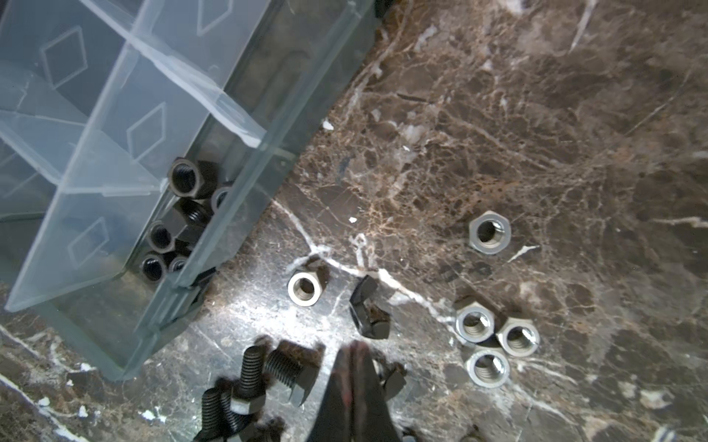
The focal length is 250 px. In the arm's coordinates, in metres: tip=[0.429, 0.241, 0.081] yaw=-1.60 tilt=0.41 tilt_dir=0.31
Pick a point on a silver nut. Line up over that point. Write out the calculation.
Silver nut: pixel (490, 227)
Spot straight below the gripper: (368, 296)
Gap right in the image ≈ 0.071 m
Gap up in the image ≈ 0.043 m
Image right, in the arm's axes = (cos(yaw), sin(yaw)) = (cos(-1.60), sin(-1.60)) = (-0.029, -1.000)
Image up, in the arm's axes = (-sin(yaw), cos(yaw)) = (1.000, -0.029)
Move = gap right * image right + gap up * image up = 0.071 * (-0.029, -1.000) + 0.043 * (1.000, -0.029) = (0.041, -0.072) m
Goal = tip + move = (0.429, 0.241) + (0.041, -0.072) = (0.470, 0.169) m
Distance to move = sqrt(0.041^2 + (-0.072)^2) = 0.083 m
Lined up already (within 0.02 m)? 0.083 >= 0.02, so no
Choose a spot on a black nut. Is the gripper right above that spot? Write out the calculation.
Black nut: pixel (193, 178)
Spot straight below the gripper: (368, 296)
Gap right in the image ≈ -0.114 m
Gap up in the image ≈ 0.069 m
Image right, in the arm's axes = (cos(yaw), sin(yaw)) = (cos(-1.60), sin(-1.60)) = (-0.029, -1.000)
Image up, in the arm's axes = (-sin(yaw), cos(yaw)) = (1.000, -0.029)
Move = gap right * image right + gap up * image up = -0.114 * (-0.029, -1.000) + 0.069 * (1.000, -0.029) = (0.072, 0.112) m
Goal = tip + move = (0.429, 0.241) + (0.072, 0.112) = (0.501, 0.353) m
Distance to move = sqrt(0.072^2 + 0.112^2) = 0.133 m
Lined up (within 0.02 m)? 0.133 >= 0.02, so no
